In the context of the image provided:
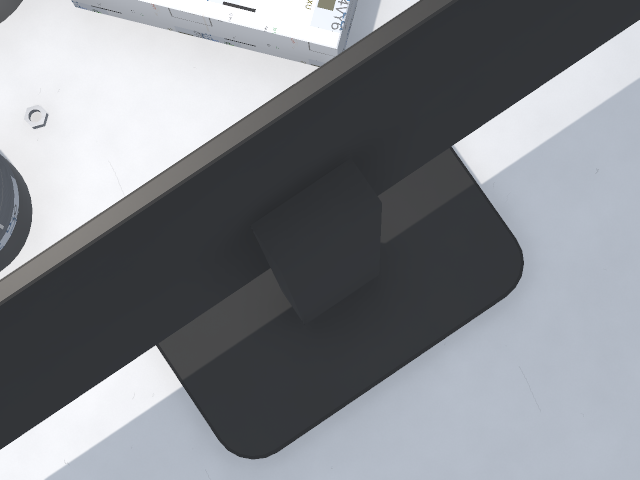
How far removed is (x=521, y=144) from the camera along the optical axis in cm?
103.1

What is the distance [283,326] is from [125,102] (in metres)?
0.175

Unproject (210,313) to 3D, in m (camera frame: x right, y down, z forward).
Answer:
(-0.067, 0.045, 1.011)

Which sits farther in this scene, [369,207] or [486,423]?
[486,423]

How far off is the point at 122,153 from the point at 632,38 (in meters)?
0.329

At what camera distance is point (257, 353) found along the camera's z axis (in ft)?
3.304

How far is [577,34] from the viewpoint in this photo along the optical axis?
2.743 ft

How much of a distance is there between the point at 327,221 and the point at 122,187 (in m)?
0.318

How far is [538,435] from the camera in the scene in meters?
1.005

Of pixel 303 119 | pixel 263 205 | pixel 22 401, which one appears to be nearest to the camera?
pixel 303 119

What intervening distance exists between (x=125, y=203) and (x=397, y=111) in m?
0.172

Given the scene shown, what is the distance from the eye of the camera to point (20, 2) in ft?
3.451

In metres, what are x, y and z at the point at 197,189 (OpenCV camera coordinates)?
(-0.046, -0.019, 0.620)

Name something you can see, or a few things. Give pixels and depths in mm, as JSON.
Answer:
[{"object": "nut", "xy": [31, 112], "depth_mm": 1040}]

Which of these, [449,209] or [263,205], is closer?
[263,205]

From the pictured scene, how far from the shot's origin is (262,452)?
39.31 inches

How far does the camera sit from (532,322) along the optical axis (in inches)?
39.95

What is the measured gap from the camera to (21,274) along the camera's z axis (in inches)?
23.35
